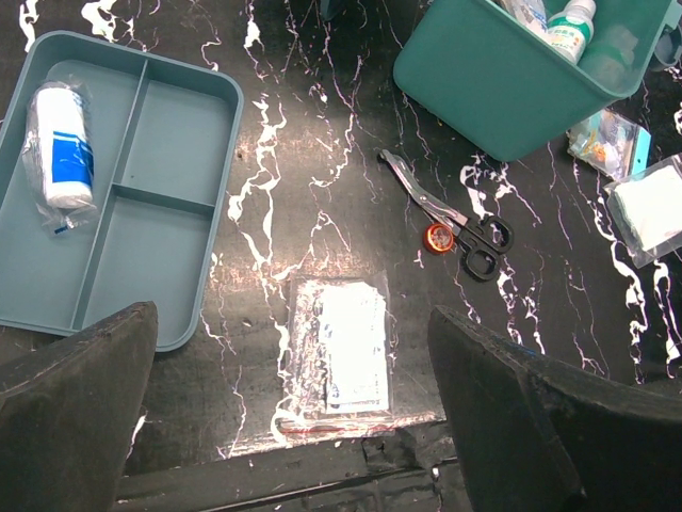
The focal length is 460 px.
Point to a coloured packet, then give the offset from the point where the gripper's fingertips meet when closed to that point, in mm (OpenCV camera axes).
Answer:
(607, 141), offset (280, -133, 333)

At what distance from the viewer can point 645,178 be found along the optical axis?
19.50 inches

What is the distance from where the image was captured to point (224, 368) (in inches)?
12.96

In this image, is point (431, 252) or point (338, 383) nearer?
point (338, 383)

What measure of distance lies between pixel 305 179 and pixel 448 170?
136mm

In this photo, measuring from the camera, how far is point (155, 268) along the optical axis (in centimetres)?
32.7

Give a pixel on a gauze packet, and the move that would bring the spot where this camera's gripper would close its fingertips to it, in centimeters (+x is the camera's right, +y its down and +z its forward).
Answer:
(659, 208), offset (33.6, -6.7, 34.4)

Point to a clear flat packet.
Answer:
(346,347)

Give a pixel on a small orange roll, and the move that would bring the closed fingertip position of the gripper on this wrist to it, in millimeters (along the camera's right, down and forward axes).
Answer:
(438, 237), offset (98, -35, 254)

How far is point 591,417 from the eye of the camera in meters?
0.070

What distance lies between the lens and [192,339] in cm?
32.6

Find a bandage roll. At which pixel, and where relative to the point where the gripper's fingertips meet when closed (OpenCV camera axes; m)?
(60, 146), offset (-0.175, -0.094, 0.149)

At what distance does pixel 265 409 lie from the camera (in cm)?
33.2

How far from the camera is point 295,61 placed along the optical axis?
0.408 m

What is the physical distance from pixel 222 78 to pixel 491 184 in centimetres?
25.9

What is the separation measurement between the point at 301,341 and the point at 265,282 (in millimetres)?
53

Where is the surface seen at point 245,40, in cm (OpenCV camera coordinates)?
(-8.4, -18.9, 39.7)

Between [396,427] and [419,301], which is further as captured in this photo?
[419,301]

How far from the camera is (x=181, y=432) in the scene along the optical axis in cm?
31.0

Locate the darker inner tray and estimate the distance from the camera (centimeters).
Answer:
(99, 192), 32.6 centimeters

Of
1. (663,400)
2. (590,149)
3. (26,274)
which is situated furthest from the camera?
(590,149)

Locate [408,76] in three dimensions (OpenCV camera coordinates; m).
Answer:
(0.059, -0.158, 0.413)

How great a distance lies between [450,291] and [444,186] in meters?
0.096
